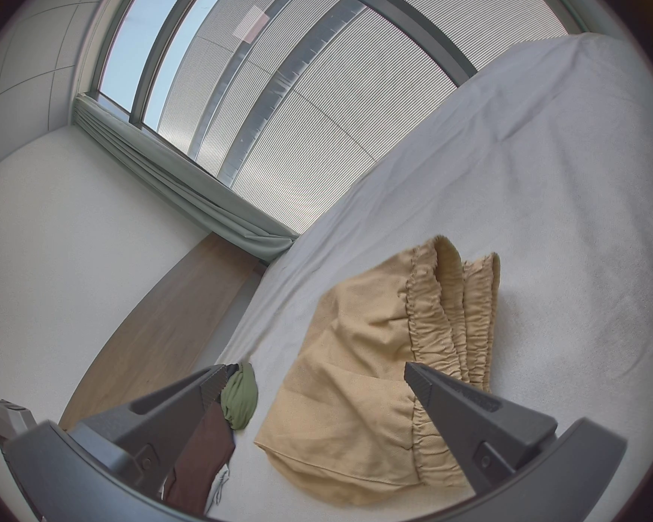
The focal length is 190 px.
I want the one farther from the camera, pixel column 211, row 258 or pixel column 140, row 265.
pixel column 211, row 258
Looking at this photo, would you say pixel column 154, row 223 is nearer to the camera than pixel column 390, row 233?
no
Would you say pixel column 424, row 342 sits under 1.9 in away from the camera?
no
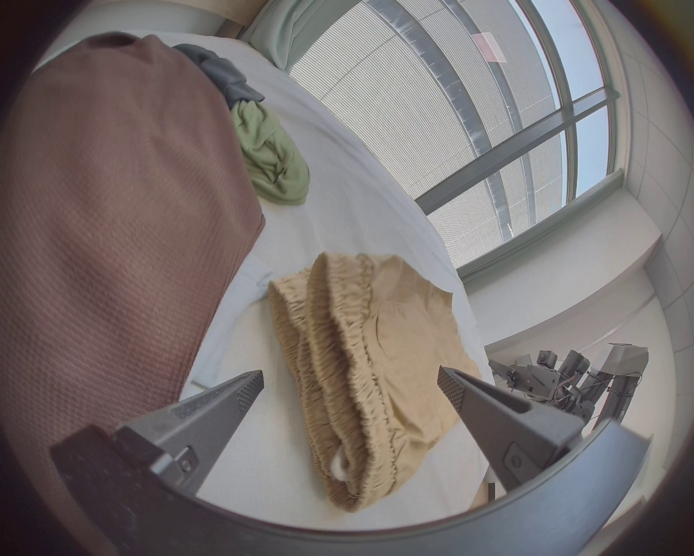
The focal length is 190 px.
I want the one farther from the camera, pixel column 231, row 123 or pixel column 351, row 181.
pixel column 351, row 181
Looking at this photo, would you say pixel column 237, row 187 is nearer to the camera than pixel column 312, row 393?
no
Would you say pixel column 442, row 191 sits under 70 in away from the camera?
yes
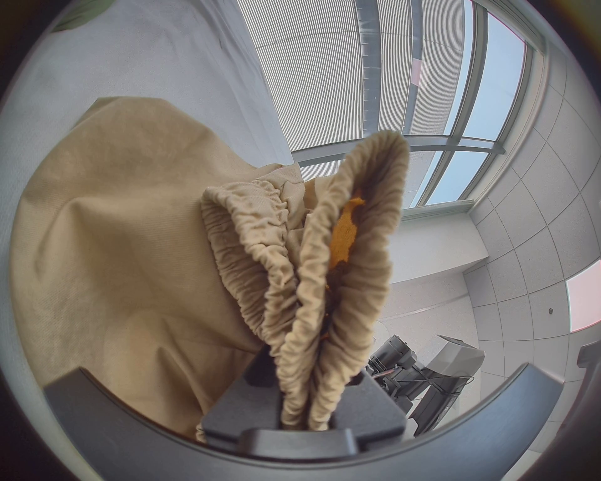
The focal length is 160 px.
I want the one farther from the camera, pixel column 264, row 117 or pixel column 443, row 297.
pixel column 443, row 297
Looking at this photo, would you say pixel column 403, row 359 is nearer to the camera than pixel column 420, row 297?
yes
Would you say pixel column 391, row 120 sits under 90 in away from the camera?
yes
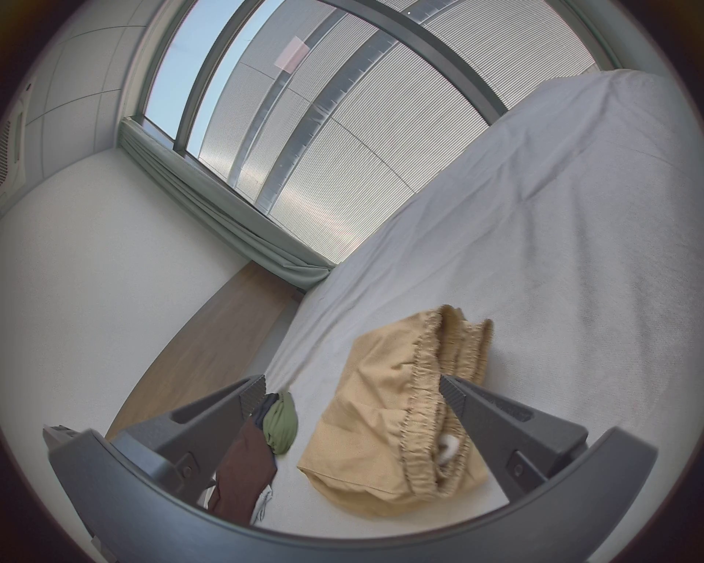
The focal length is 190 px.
I want the one farther from the camera, pixel column 257, row 273 or pixel column 290, row 176.
pixel column 257, row 273
Looking at this photo, would you say pixel column 481, row 318 is nearer to the camera than pixel column 209, row 184?
yes
Would you say pixel column 473, row 396 sits under 1 in away from the camera?
no
